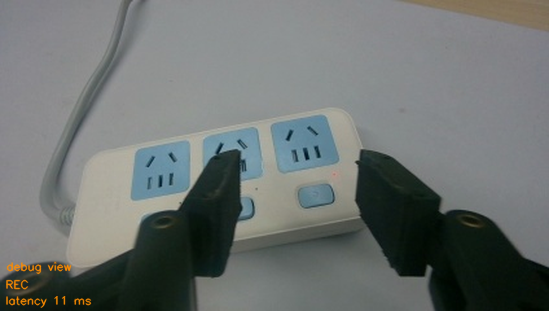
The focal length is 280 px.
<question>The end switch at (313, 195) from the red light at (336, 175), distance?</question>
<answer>1.6 cm</answer>
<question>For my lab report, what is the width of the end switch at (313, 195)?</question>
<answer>1.1 cm</answer>
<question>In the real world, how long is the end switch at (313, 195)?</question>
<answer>1.8 cm</answer>
